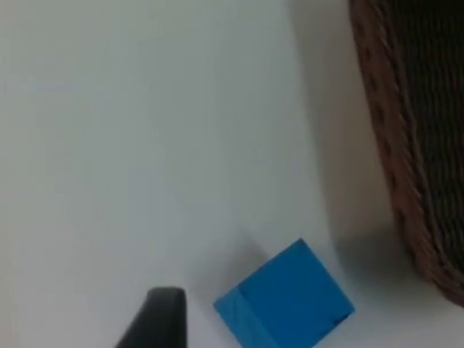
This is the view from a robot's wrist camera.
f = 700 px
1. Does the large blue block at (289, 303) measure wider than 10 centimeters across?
nope
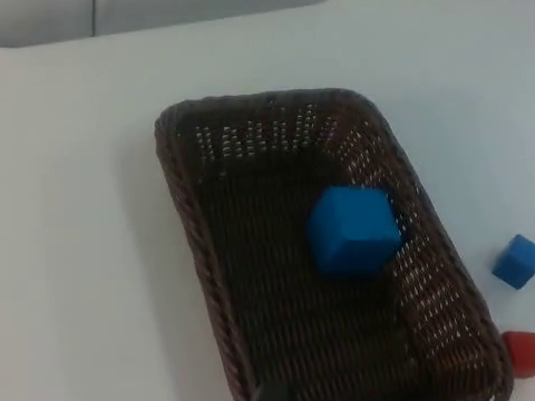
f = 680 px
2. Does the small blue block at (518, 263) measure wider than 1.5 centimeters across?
yep
